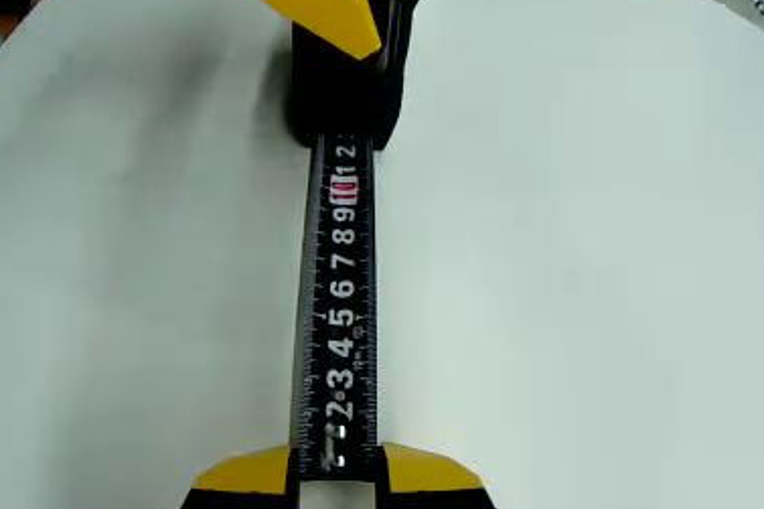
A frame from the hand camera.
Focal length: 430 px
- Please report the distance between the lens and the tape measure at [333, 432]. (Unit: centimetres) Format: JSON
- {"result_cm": 11.0}
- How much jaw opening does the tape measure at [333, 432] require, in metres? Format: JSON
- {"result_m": 0.023}
